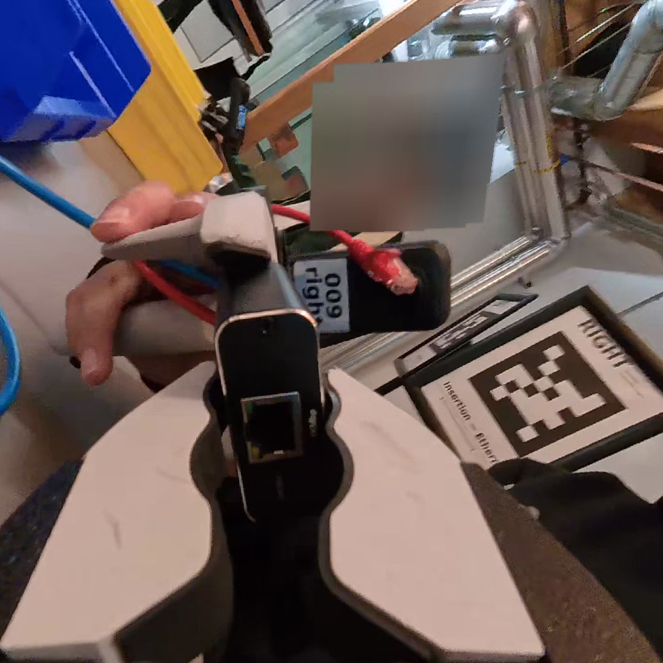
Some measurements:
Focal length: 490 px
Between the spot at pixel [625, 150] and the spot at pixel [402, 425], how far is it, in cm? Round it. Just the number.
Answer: 451
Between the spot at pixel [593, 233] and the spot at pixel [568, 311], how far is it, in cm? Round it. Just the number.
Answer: 405
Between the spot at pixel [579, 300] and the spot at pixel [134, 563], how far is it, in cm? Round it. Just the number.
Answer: 85
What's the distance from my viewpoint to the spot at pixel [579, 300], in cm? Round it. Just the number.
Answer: 81
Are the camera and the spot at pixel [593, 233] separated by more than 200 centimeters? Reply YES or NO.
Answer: YES.
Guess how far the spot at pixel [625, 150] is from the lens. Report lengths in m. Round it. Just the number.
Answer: 3.97
